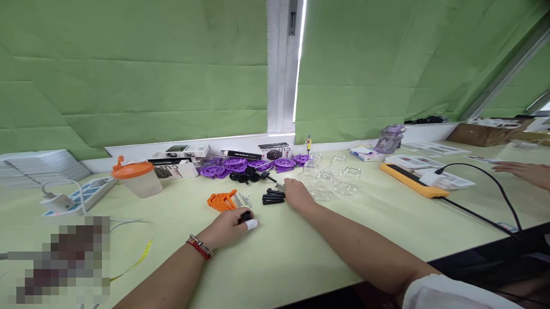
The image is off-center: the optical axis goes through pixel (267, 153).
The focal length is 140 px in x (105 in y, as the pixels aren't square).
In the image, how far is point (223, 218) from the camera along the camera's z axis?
28.3 cm

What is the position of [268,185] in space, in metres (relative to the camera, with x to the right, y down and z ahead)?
(0.004, 0.148, 0.486)

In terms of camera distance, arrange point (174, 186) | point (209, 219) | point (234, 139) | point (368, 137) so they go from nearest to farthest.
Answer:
point (209, 219) < point (174, 186) < point (234, 139) < point (368, 137)

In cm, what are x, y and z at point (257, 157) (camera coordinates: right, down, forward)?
(-4.4, 1.8, 62.6)

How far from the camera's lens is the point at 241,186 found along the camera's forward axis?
1.606 ft

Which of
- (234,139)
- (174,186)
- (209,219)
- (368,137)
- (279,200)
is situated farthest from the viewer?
(368,137)

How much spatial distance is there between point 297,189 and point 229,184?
10.23 inches

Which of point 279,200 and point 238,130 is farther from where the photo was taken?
point 238,130

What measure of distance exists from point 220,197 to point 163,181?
11.17 inches

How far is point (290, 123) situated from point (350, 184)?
474 mm

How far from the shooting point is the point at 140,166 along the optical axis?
0.409 m

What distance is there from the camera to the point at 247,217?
314mm

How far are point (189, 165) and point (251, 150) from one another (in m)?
0.279

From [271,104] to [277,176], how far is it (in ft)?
1.497

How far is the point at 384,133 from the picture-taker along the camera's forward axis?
2.476ft

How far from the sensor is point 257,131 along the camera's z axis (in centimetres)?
66.0

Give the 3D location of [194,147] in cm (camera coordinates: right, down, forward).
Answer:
(-30.2, -3.7, 56.8)

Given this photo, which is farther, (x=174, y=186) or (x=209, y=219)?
(x=174, y=186)

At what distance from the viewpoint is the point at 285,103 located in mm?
672

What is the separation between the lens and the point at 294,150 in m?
0.738

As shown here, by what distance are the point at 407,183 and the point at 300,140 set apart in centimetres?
45.9

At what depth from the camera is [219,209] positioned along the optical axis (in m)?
0.385
